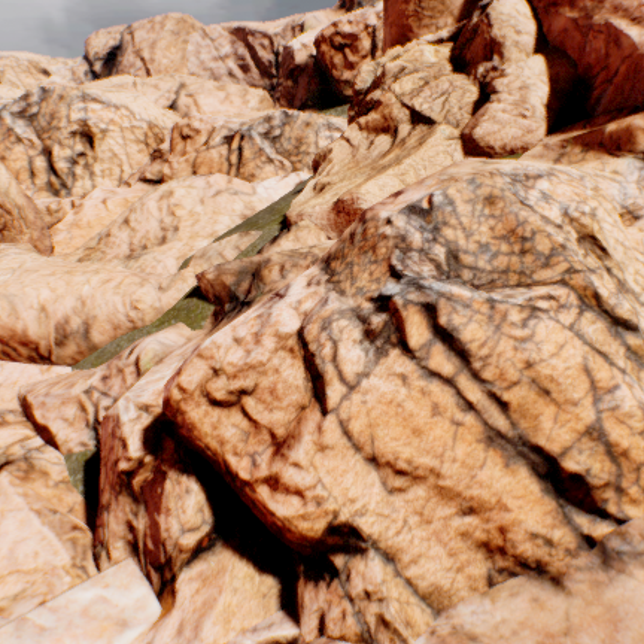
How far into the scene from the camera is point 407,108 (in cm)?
1077

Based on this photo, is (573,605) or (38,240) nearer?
(573,605)

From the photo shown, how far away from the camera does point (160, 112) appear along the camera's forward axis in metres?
44.9

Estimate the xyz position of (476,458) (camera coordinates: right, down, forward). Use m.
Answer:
(1.54, 1.33, 4.88)

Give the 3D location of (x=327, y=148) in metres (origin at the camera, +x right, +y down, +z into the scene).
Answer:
(0.14, -4.36, 11.47)

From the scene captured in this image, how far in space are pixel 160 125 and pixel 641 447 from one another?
157 ft

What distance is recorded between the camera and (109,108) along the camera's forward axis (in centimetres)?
4212

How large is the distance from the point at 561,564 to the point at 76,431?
767cm

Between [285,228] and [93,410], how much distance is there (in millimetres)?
5163

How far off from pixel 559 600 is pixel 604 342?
2.50 m

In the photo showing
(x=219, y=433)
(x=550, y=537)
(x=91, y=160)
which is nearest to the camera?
(x=550, y=537)

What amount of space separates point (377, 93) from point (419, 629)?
35.6 ft

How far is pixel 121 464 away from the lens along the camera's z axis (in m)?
6.40

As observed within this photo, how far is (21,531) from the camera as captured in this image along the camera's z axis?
6.91 meters

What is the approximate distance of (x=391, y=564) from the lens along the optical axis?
4843mm

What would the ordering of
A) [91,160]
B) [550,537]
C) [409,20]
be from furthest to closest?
[91,160] > [409,20] > [550,537]

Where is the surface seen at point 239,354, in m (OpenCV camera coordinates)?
(-0.93, 0.33, 5.50)

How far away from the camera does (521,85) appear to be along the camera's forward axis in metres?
9.22

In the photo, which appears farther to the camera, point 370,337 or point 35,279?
point 35,279

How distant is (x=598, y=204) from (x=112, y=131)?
148 feet

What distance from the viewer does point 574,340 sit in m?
4.89

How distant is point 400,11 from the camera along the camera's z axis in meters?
13.1

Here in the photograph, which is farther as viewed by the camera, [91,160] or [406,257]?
[91,160]
